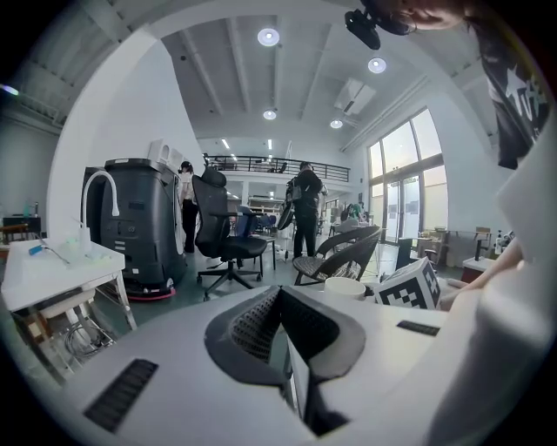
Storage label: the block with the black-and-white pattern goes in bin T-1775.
Let me know the depth of the surface at (375, 162). [meters] Just the number.
Answer:
4.55
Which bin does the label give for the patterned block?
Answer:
The label says it goes in bin T-1775.
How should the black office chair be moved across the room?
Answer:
Hold it by the backrest and roll it slowly on its base, keeping clear of people.
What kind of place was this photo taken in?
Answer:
A large indoor workspace
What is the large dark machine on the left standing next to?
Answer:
A small white table
Say the depth of the point near (346, 287). [meters] Just the number.
Answer:
0.24
